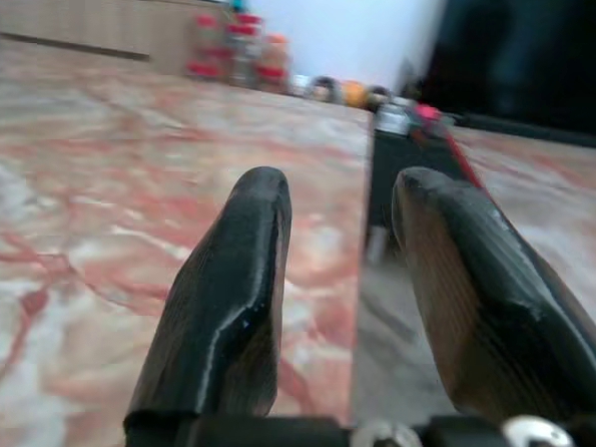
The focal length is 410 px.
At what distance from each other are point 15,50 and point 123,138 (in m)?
0.620

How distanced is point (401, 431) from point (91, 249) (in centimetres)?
30.1

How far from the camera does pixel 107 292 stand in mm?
269

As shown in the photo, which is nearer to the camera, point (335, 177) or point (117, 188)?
point (117, 188)

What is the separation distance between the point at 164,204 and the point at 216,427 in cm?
33.6

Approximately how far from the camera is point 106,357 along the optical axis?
8.93 inches

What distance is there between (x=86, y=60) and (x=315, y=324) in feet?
2.917

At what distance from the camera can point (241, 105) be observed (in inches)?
30.91

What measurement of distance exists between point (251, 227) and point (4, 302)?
260mm

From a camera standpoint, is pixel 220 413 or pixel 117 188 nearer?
pixel 220 413

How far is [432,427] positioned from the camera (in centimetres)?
5.8

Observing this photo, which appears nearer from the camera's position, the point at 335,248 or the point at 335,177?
the point at 335,248

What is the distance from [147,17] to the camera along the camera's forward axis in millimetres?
907

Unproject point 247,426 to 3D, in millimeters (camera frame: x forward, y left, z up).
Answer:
(61, 8, -30)

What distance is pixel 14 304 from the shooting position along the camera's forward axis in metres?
0.250

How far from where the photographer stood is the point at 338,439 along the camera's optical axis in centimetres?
5.4

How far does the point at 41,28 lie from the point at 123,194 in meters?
0.801

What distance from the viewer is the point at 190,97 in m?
0.772

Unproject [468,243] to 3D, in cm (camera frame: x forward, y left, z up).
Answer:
(6.4, -2.7, -0.3)

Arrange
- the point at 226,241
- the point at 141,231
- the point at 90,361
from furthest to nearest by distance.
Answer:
the point at 141,231
the point at 90,361
the point at 226,241

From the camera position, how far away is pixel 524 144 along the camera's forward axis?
3.401 ft

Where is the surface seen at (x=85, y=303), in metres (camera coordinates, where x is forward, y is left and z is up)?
(0.258, 0.136, -0.051)

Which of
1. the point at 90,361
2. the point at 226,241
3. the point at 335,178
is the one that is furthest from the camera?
the point at 335,178
